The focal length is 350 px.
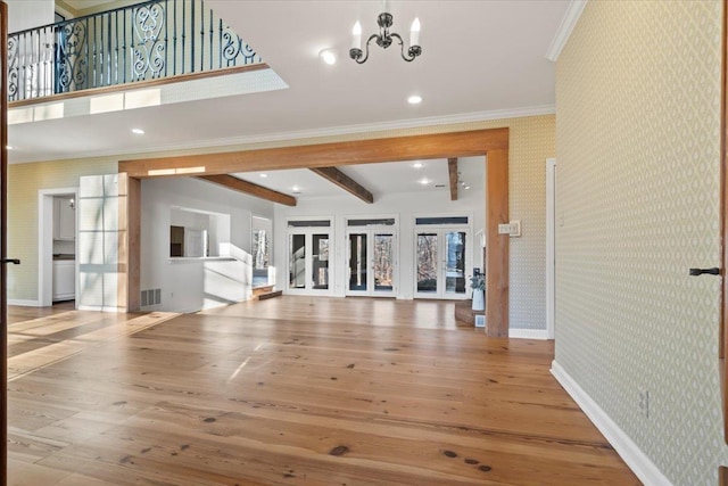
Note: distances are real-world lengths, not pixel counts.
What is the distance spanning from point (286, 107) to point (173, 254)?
485cm

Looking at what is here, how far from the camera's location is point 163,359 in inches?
127

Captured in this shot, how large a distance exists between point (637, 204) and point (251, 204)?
877cm

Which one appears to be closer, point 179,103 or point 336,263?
point 179,103

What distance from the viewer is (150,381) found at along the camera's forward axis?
268 centimetres

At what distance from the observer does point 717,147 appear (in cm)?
112

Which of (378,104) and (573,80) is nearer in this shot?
(573,80)

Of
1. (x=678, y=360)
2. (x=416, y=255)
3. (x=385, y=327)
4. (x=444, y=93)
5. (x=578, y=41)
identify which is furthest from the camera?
(x=416, y=255)

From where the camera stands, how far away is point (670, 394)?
1.34 m

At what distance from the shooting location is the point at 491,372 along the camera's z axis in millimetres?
2857

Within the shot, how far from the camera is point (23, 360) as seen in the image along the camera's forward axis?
3.20 m

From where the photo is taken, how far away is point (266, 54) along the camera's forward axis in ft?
9.62

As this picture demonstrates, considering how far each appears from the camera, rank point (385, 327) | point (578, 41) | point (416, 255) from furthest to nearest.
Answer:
point (416, 255) > point (385, 327) > point (578, 41)

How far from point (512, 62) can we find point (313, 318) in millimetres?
4619

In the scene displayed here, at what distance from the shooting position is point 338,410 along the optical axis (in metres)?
2.20

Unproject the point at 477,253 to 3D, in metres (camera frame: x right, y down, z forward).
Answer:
(2.82, 0.26, 8.80)

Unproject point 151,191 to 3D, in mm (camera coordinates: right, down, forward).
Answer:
(-3680, -888, 6121)

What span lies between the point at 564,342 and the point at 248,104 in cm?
373

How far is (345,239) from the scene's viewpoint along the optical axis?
9820 mm

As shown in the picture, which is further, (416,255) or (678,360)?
(416,255)

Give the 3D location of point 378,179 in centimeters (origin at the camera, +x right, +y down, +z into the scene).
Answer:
(30, -136, 753)

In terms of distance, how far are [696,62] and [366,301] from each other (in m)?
7.84

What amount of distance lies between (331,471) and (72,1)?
8.92 m
